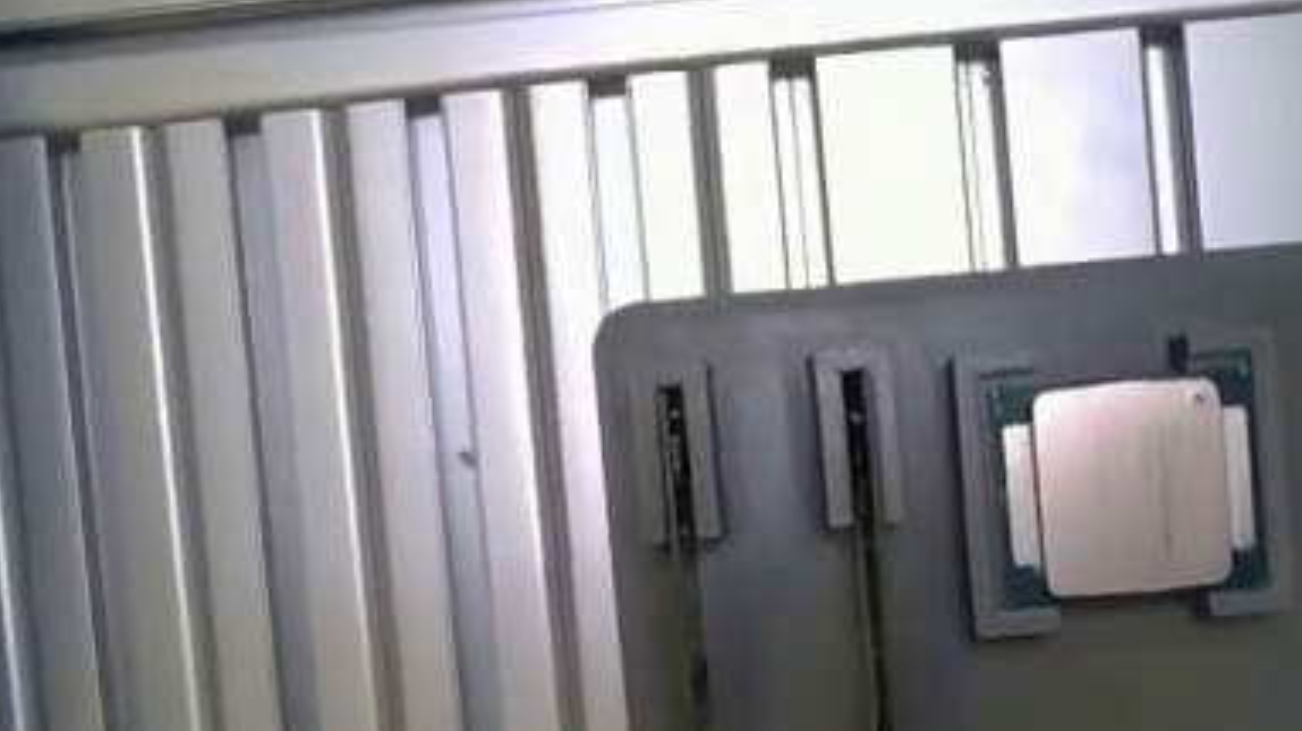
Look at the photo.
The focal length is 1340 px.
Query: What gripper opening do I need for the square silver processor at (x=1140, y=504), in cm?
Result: 4.7 centimeters
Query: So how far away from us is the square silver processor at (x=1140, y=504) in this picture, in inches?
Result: 10.5 inches
